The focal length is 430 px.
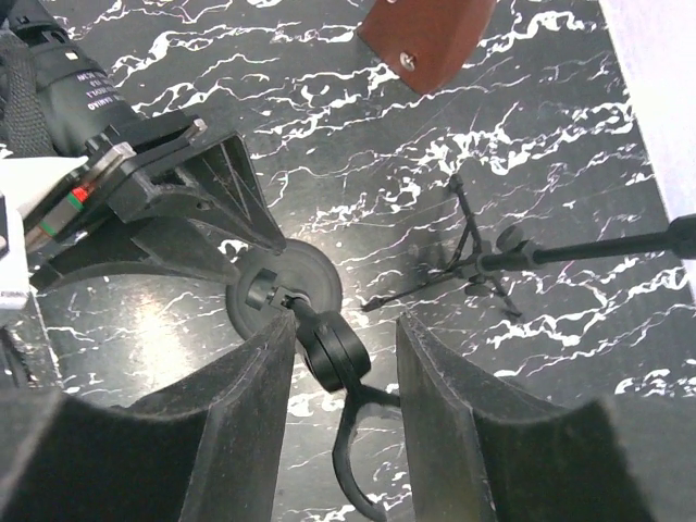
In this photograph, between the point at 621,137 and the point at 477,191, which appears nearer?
the point at 477,191

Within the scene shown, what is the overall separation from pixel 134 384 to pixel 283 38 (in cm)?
38.2

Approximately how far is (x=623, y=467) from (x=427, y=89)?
486mm

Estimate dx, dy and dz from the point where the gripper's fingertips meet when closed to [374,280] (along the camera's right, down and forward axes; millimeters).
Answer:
(29, -4, 304)

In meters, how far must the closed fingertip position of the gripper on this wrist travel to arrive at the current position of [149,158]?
0.111

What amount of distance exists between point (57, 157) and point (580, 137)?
1.762 ft

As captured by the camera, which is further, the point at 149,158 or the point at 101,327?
the point at 101,327

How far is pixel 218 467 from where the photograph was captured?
0.064m

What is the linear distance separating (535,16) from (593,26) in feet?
0.264

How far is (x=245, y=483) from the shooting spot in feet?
0.264

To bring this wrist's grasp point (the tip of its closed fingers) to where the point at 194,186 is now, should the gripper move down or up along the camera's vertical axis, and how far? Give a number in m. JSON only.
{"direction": "up", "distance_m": 0.057}

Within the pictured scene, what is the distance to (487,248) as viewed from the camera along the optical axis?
0.389m

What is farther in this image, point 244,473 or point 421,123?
point 421,123

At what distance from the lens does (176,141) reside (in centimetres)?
20.3

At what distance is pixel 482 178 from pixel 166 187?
38.5 centimetres

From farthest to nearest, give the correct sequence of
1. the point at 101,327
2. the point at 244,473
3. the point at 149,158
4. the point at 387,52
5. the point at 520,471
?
the point at 387,52 > the point at 101,327 > the point at 149,158 > the point at 244,473 > the point at 520,471

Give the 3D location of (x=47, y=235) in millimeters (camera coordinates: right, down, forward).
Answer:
(-138, -14, 193)

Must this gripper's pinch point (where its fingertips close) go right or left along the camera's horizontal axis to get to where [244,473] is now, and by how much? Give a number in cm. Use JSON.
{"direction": "left", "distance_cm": 1.8}

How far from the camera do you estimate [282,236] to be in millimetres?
276

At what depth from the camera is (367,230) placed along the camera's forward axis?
1.494 feet

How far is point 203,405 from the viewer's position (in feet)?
0.233

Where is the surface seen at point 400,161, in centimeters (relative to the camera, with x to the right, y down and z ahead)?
(5.7, -11.4, 46.8)

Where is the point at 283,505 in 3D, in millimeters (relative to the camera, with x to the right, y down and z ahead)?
(-65, 239, 421)

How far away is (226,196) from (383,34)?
30.6 cm

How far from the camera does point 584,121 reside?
1.696 ft

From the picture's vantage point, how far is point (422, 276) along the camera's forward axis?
464 mm

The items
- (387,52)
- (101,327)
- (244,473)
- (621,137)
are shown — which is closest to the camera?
(244,473)
